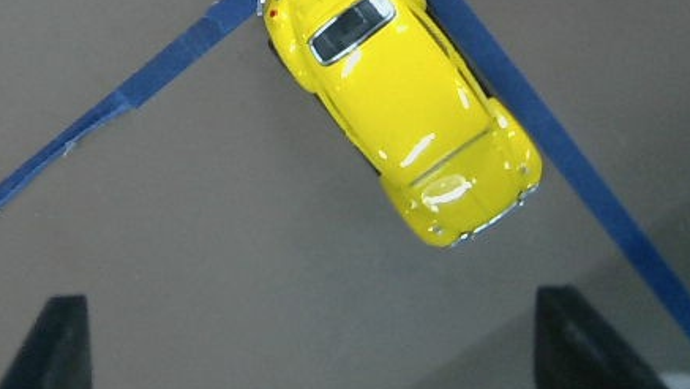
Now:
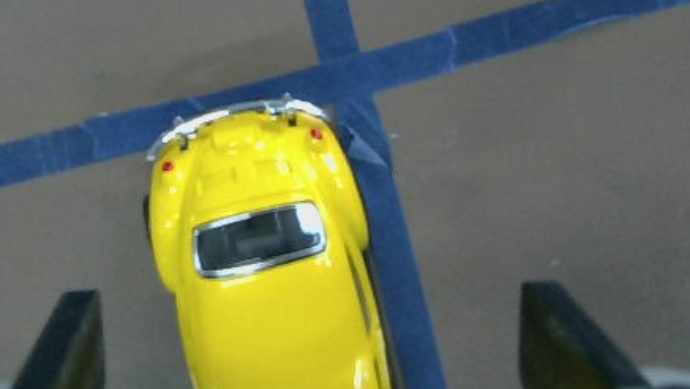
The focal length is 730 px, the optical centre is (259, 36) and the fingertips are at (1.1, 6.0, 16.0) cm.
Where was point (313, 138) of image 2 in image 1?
out of view
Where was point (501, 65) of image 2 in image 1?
out of view
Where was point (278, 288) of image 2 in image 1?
[376, 51]
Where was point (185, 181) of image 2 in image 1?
[289, 16]
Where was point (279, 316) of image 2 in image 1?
[385, 69]
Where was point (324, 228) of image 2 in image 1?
[390, 2]
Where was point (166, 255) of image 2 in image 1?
[298, 68]
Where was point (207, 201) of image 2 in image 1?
[308, 21]
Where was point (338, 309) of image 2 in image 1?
[421, 49]
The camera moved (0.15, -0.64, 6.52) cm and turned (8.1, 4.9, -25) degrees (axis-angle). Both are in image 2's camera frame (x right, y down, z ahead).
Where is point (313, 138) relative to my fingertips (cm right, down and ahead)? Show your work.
In image 1: out of view, so can't triangulate
Estimated depth ≈ 16.0 cm
Right of the camera = (x - centre x) · depth / focal length = (313 - 259) · 16.0 / 730 = 1.2 cm
Down from the camera = (y - centre y) · depth / focal length = (138 - 36) · 16.0 / 730 = 2.2 cm
Offset = (right, down, depth) - fingertips = (1.2, 2.2, 16.0) - (1.1, 6.0, 16.0) = (0.1, -3.8, 0.0) cm
Would the fingertips close on that exact spot? no
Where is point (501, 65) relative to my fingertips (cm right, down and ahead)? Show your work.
In image 1: out of view, so can't triangulate
Estimated depth ≈ 17.4 cm
Right of the camera = (x - centre x) · depth / focal length = (501 - 259) · 17.4 / 730 = 5.8 cm
Down from the camera = (y - centre y) · depth / focal length = (65 - 36) · 17.4 / 730 = 0.7 cm
Offset = (right, down, depth) - fingertips = (5.8, 0.7, 17.4) - (1.1, 6.0, 16.0) = (4.7, -5.3, 1.4) cm
Would the fingertips close on that exact spot? no
